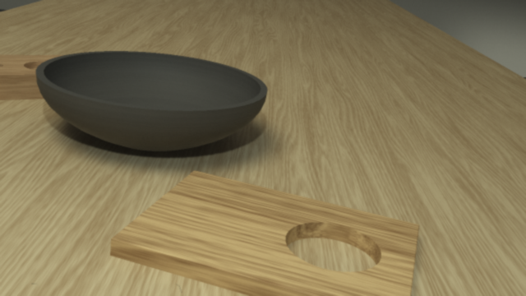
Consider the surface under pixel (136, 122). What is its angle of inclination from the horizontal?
71 deg
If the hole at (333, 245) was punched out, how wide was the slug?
47 millimetres
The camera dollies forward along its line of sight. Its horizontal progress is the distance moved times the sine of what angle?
70 deg
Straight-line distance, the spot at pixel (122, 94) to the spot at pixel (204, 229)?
215 millimetres
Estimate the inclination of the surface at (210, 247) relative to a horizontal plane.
0 deg
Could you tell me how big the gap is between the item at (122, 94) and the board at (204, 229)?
22 millimetres
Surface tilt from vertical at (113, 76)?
38 deg
